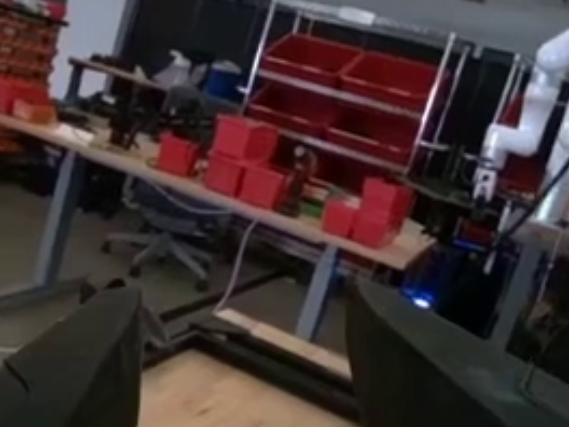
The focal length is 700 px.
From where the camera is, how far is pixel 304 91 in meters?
4.462

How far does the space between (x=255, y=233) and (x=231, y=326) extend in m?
3.637

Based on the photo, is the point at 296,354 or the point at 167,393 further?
the point at 296,354

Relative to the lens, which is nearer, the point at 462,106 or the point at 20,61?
the point at 462,106

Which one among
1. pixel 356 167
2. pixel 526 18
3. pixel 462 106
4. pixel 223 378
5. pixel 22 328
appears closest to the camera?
pixel 223 378

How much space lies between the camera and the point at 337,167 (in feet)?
12.826

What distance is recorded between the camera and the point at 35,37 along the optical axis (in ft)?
16.923

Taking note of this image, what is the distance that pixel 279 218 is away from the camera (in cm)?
239.4

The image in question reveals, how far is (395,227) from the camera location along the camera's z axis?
2.377m

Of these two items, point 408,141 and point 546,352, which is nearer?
point 546,352

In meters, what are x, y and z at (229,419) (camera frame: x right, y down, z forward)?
(-0.057, 0.206, 0.699)

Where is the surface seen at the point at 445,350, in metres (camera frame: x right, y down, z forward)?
(0.018, 0.016, 0.084)

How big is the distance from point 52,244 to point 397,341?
330.9 cm

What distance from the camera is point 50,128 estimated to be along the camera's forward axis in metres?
2.847

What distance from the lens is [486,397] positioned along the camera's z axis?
0.241 feet

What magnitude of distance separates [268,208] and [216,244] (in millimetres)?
1977

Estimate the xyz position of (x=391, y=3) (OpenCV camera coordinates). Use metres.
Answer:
(0.711, -1.434, 4.852)

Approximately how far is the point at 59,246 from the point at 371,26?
2.716m

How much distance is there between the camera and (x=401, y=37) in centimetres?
473.3

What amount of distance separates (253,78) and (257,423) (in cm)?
406.2

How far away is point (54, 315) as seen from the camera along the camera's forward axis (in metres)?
3.093

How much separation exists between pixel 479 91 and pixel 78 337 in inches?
173.47

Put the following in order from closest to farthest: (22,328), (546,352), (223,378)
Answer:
(546,352) < (223,378) < (22,328)
